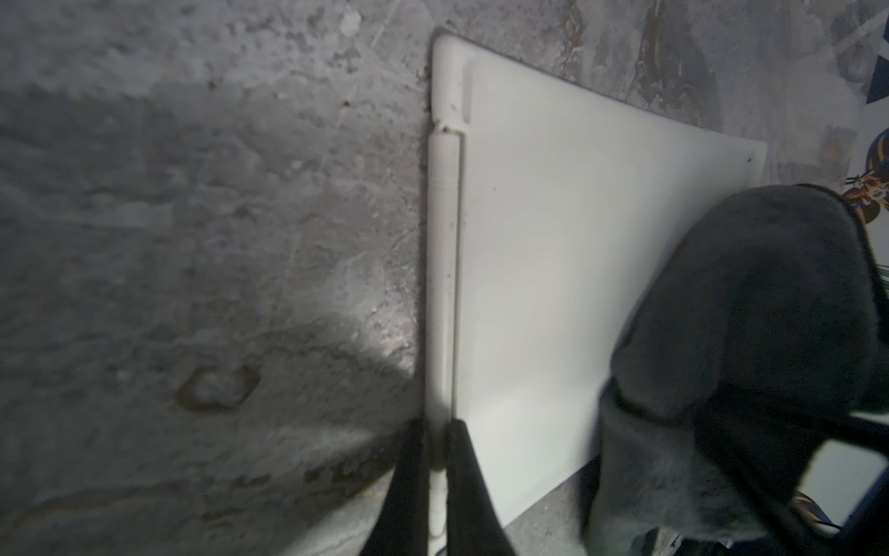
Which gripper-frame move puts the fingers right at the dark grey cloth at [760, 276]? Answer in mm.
right by 137 millimetres, up by 25 millimetres and forward by 54 millimetres

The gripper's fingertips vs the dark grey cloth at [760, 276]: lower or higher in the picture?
lower

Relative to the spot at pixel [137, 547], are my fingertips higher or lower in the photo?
higher

